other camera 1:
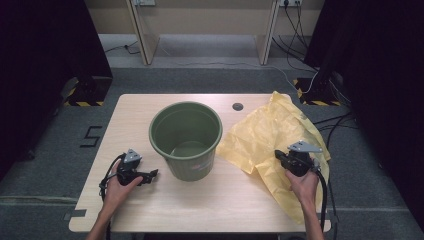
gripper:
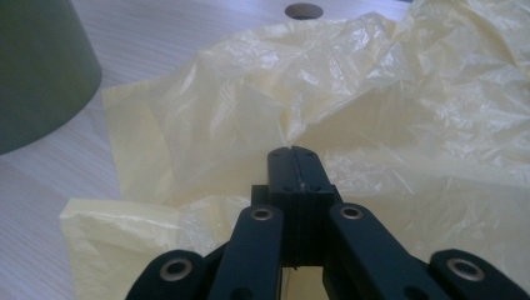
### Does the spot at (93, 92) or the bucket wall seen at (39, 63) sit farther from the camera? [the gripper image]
spot at (93, 92)

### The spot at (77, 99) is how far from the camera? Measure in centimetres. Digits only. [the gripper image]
23.8

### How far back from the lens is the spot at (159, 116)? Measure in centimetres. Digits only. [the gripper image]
22.9

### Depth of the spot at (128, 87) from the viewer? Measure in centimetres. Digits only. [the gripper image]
26.2

